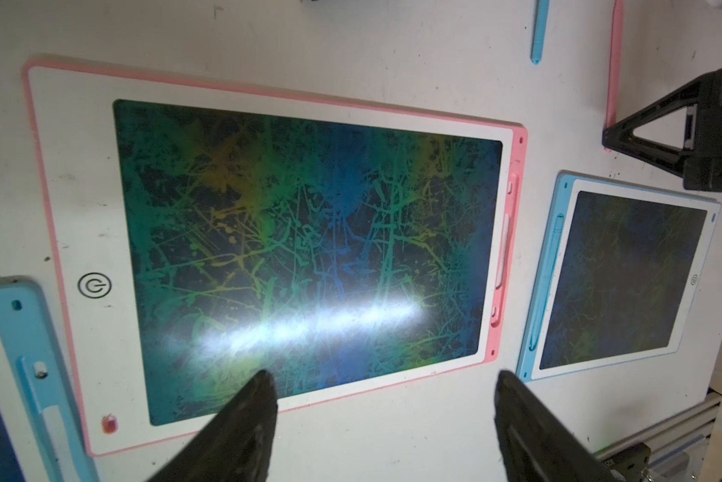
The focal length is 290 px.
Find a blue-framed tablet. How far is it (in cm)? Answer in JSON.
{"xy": [625, 236], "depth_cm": 29.8}
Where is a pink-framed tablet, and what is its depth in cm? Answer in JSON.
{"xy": [288, 234], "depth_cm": 17.5}
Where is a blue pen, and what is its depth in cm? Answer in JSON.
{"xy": [543, 5], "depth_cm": 21.2}
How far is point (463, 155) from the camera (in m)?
0.210
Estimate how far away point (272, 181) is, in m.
0.166
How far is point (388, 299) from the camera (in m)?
0.209
